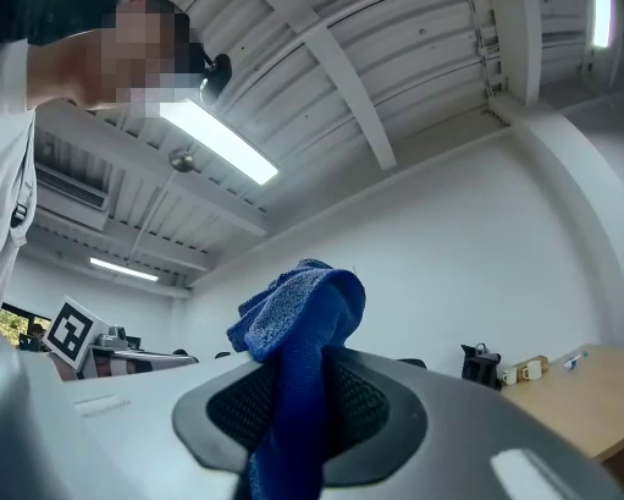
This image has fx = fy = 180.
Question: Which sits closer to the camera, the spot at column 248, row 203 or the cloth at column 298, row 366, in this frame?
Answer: Pretty sure it's the cloth at column 298, row 366.

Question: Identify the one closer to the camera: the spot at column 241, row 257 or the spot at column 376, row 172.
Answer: the spot at column 376, row 172

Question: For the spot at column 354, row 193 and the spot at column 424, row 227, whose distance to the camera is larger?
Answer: Probably the spot at column 354, row 193.

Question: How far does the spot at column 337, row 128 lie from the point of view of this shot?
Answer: The depth is 1.39m.

